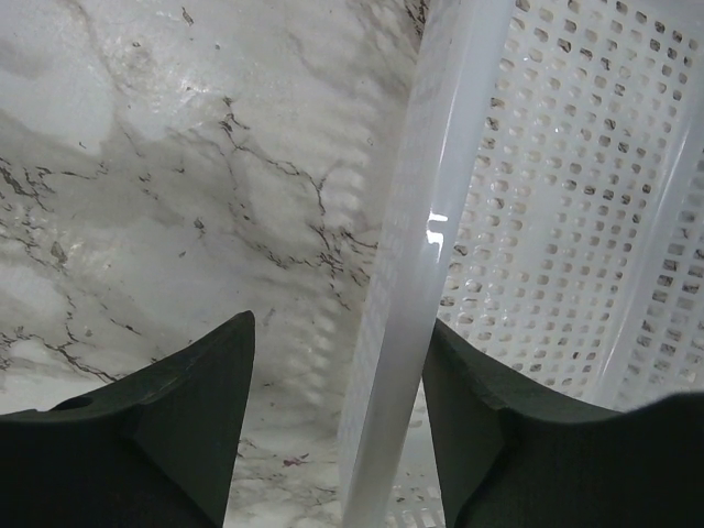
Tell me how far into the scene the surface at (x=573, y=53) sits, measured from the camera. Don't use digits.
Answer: Two hundred thirty-one millimetres.
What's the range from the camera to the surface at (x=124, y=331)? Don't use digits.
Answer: One hundred eighty-seven millimetres.
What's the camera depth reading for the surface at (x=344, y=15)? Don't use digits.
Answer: One hundred eighty-six millimetres.
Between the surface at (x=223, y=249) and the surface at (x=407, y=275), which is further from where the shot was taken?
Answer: The surface at (x=223, y=249).
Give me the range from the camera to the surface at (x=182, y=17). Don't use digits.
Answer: One hundred sixty-five millimetres.
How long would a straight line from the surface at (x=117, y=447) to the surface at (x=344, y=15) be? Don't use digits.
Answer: One hundred eighty-six millimetres.
